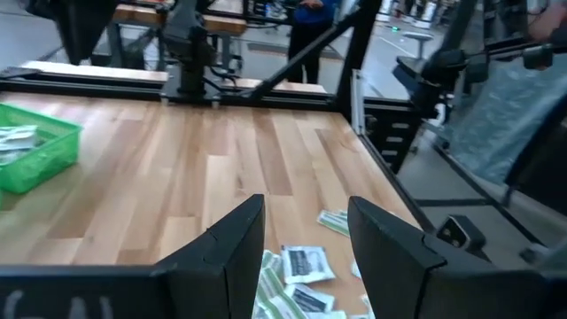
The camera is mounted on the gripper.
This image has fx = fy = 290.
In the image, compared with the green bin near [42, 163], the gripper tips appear lower.
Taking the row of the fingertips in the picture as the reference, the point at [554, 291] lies below it.
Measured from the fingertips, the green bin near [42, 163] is 0.421 meters away.
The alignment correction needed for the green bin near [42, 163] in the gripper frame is 0.330 meters left and 0.074 meters down.
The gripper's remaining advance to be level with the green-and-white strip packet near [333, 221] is 0.254 meters.
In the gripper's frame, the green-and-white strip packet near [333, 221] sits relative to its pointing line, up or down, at 0.160 meters down.
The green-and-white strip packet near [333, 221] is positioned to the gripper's right.
